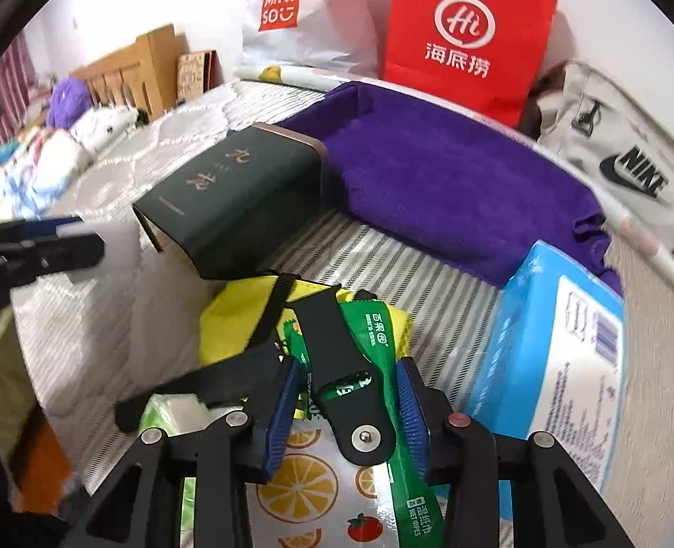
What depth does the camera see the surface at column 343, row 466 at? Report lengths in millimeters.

Somewhere near 93 millimeters.

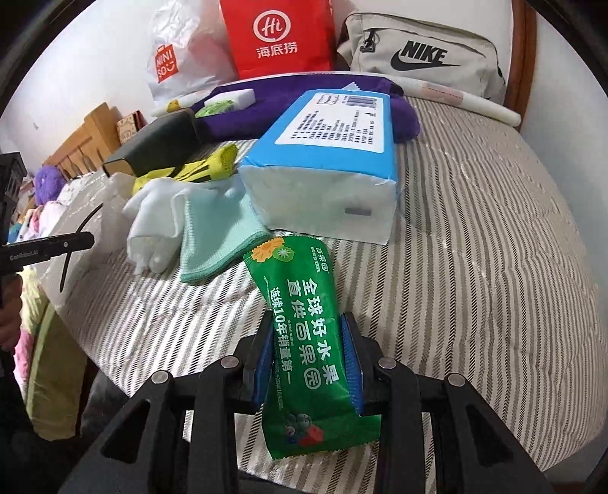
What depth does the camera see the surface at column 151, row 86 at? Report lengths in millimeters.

Somewhere near 396 millimeters.

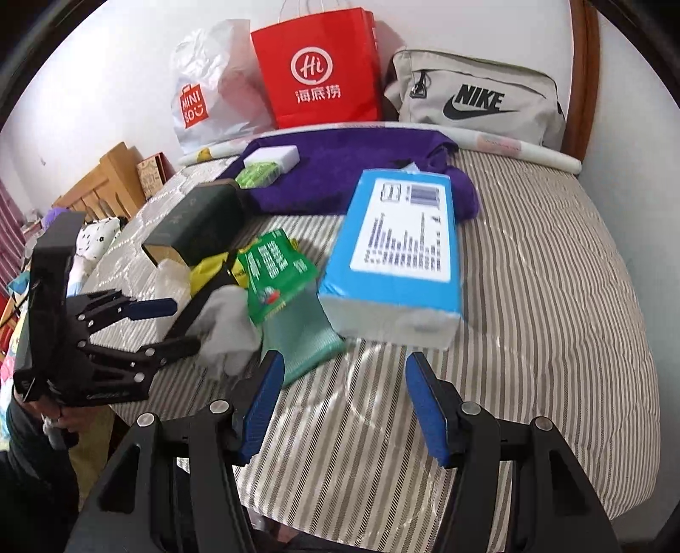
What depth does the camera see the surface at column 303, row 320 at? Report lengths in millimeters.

Somewhere near 201 millimeters.

